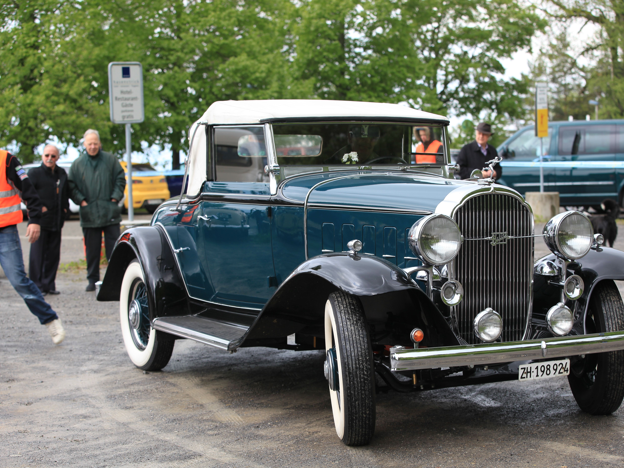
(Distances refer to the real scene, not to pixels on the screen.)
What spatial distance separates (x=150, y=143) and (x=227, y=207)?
1878 cm

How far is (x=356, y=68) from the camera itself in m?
26.2

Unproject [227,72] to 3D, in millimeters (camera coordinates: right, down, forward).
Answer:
(-2681, -5108, 22305)

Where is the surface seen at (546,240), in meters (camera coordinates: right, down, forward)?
(1.33, 0.04, 3.97)

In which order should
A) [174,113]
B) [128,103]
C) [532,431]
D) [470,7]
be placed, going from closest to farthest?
[532,431], [128,103], [174,113], [470,7]

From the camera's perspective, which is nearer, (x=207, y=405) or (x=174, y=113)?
(x=207, y=405)

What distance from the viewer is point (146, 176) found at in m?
19.6

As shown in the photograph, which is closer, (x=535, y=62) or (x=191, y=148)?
(x=191, y=148)

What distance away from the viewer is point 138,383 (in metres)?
5.01

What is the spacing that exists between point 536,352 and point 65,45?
56.8 ft

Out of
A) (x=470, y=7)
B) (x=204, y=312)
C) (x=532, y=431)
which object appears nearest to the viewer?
(x=532, y=431)

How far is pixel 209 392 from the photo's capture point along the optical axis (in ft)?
15.6

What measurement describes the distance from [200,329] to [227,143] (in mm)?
1372

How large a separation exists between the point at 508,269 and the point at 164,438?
2096mm

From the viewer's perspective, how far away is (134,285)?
5.74 meters

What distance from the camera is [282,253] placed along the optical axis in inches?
178

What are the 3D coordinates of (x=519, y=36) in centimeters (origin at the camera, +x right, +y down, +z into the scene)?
(932, -888, 3156)

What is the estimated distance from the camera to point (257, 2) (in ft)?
81.4

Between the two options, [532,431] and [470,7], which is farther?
[470,7]

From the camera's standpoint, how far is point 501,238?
150 inches

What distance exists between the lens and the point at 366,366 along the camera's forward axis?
348cm

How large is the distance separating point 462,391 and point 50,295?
579 cm

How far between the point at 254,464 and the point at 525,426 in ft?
5.01
